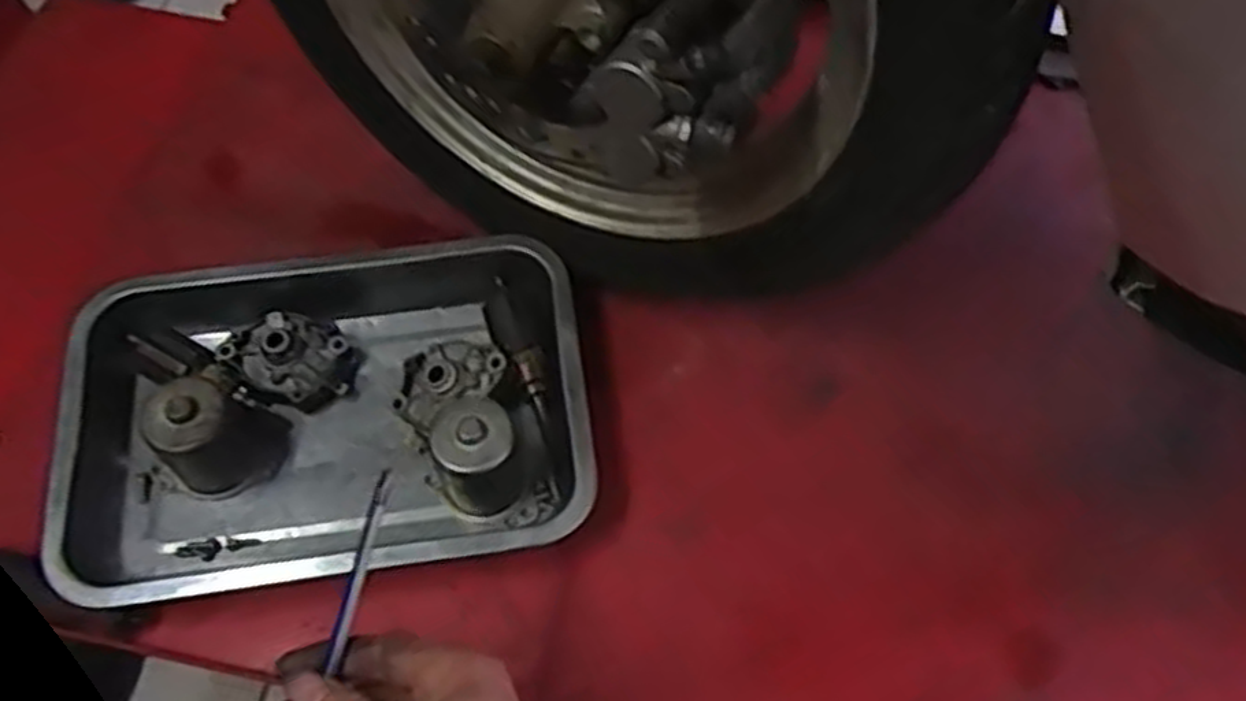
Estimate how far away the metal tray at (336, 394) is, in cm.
61.4
